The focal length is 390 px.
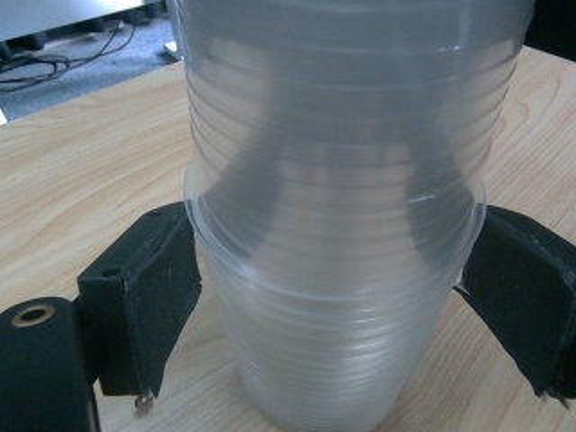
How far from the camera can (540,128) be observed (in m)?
0.286

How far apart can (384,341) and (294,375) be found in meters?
0.025

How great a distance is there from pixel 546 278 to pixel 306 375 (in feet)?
0.189

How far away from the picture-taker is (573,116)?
29.7 centimetres

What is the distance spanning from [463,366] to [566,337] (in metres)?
0.108

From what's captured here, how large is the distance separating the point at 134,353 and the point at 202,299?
12.2 cm

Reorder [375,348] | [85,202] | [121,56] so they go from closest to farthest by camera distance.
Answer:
[375,348] → [85,202] → [121,56]

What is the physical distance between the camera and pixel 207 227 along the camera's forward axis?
0.085 metres

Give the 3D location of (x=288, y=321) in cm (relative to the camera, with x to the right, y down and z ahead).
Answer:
(0.0, 2.3, 8.3)

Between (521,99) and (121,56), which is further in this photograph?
(121,56)

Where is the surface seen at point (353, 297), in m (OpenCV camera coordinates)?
(0.013, 0.016, 0.077)

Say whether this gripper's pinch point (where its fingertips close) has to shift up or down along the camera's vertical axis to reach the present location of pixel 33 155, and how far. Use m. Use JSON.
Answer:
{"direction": "up", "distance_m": 0.048}

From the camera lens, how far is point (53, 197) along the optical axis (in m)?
0.242

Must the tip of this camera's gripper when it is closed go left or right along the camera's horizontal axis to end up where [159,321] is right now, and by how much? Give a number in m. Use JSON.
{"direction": "left", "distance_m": 0.038}

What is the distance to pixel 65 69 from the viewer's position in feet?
5.359

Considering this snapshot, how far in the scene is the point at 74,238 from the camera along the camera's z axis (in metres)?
0.219

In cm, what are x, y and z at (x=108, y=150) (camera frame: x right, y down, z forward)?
(-12.5, -4.6, 27.3)

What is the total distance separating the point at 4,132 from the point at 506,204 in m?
0.352

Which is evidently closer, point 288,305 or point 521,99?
point 288,305

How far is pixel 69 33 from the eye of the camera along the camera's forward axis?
6.034ft

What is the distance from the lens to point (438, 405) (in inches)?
6.08

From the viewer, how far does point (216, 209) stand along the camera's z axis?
0.256 feet

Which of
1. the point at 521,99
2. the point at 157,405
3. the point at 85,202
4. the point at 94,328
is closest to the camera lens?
the point at 94,328

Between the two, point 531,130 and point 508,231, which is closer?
point 508,231

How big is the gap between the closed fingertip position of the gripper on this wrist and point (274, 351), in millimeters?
35

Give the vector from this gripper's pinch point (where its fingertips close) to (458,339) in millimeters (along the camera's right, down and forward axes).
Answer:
(64, 49, 61)

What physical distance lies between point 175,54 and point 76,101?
1.556m
